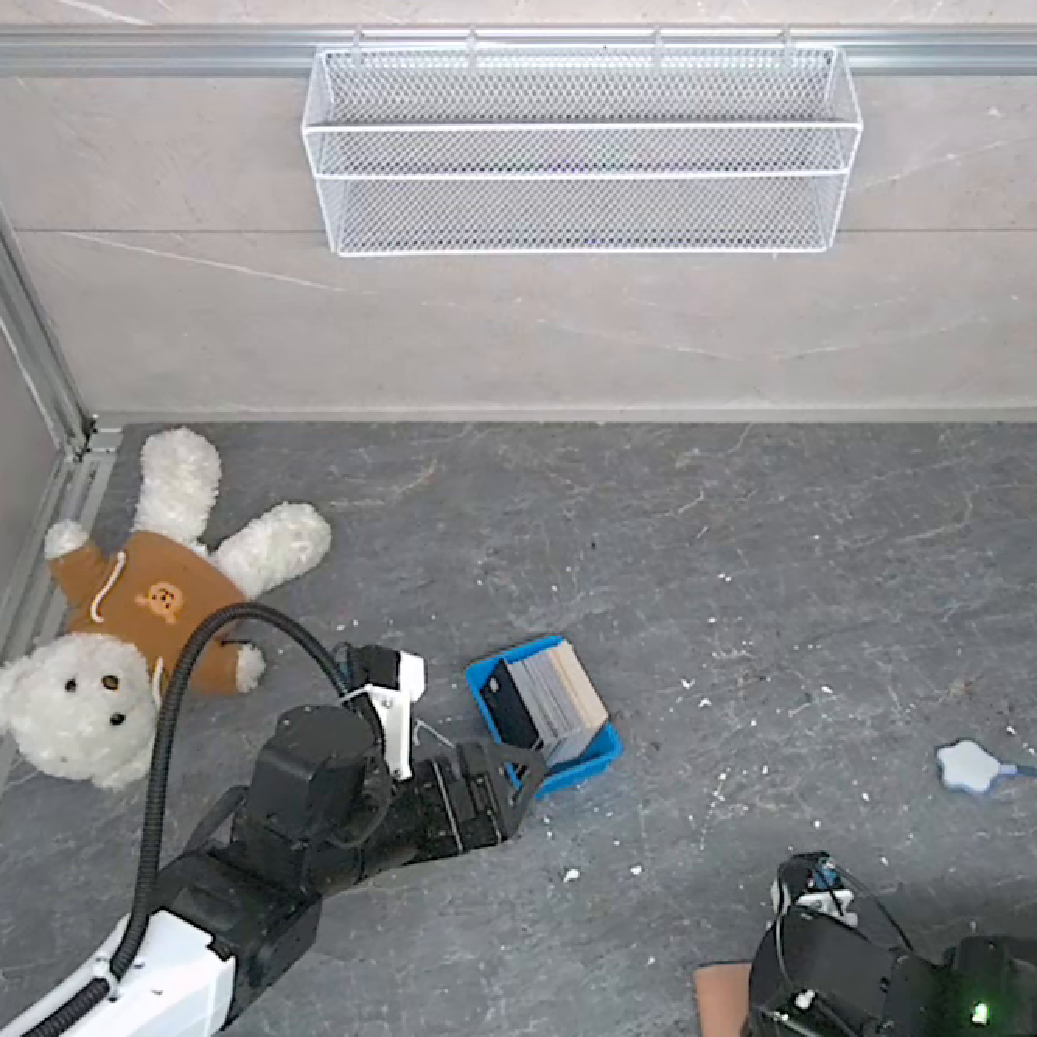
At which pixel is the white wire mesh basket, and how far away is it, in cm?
(523, 162), 102.5 cm
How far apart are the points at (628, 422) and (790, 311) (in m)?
0.208
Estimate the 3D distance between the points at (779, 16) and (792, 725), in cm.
60.0
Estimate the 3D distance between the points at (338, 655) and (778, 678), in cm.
44.2
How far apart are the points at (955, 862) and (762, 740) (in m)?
0.181
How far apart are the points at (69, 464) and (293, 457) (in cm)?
27.1
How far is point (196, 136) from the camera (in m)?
1.008
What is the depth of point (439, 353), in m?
1.201
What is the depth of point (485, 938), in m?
0.878
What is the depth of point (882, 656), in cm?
104.3
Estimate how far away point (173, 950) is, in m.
0.570
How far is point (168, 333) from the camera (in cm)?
117.6
